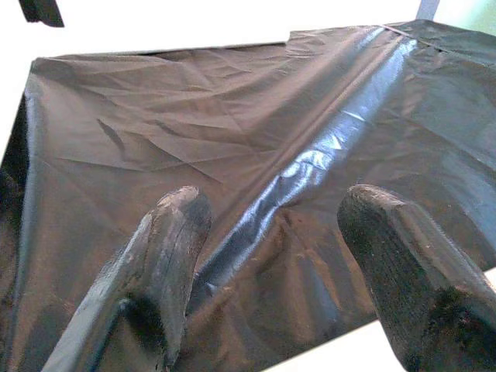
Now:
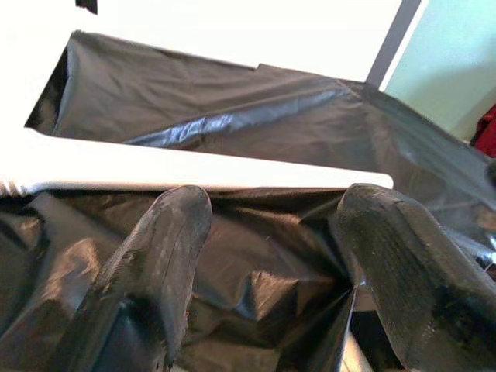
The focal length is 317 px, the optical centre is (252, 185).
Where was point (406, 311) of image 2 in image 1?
on the gripper
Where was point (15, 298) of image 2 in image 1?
out of view
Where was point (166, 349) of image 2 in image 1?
on the gripper
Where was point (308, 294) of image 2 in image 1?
out of view
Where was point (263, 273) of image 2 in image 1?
out of view
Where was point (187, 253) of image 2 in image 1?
on the gripper
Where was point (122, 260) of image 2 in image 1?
on the gripper
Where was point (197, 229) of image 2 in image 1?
on the gripper
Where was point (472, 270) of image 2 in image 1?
on the gripper
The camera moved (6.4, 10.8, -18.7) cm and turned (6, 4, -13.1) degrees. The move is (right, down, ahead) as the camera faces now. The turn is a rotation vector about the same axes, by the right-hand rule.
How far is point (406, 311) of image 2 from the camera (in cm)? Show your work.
Match in image 1: it moves with the camera, so can't triangulate
Depth ≈ 6.7 cm
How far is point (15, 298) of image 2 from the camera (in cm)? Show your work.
Match in image 1: out of view, so can't triangulate
Depth ≈ 15.5 cm
